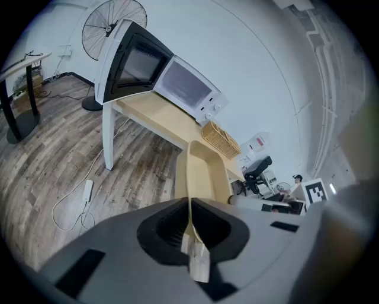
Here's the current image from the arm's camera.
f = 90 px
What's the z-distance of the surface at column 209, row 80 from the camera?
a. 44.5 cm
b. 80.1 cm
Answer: a
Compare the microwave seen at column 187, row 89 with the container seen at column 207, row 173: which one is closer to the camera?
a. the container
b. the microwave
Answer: a
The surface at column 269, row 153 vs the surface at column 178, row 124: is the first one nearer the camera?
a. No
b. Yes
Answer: a
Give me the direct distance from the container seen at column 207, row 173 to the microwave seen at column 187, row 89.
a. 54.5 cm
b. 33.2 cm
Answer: a
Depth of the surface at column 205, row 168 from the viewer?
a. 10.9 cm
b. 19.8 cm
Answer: b
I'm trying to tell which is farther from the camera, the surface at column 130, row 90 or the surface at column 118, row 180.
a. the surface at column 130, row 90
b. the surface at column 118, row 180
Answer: b
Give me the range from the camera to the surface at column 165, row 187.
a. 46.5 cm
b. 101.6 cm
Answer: b
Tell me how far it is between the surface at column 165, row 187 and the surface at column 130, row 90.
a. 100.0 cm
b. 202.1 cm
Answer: a
